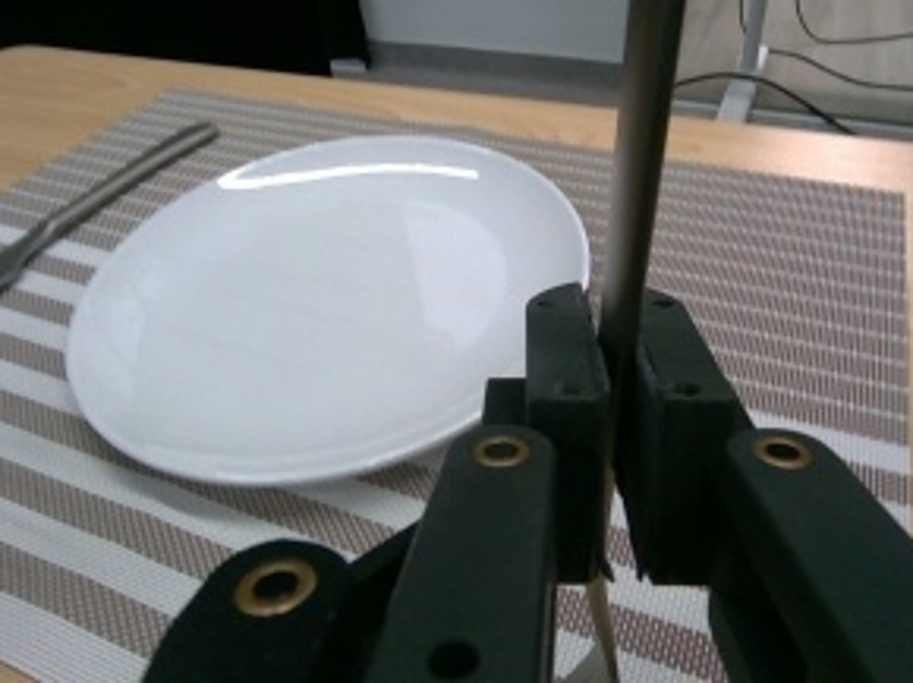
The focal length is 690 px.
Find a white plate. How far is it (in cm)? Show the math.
Pixel: (297, 325)
Endpoints: (78, 394), (579, 226)
Apparent size = √((579 - 78)² + (394 - 226)²) = 528 px
Actual size ≈ 19.2 cm
Depth = focal length × actual size / apparent size = 690 × 19.2 / 528 = 25.1 cm
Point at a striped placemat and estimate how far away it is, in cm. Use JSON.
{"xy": [48, 549], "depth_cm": 20.9}
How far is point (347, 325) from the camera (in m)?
0.27
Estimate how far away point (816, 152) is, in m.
0.35
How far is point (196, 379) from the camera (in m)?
0.25
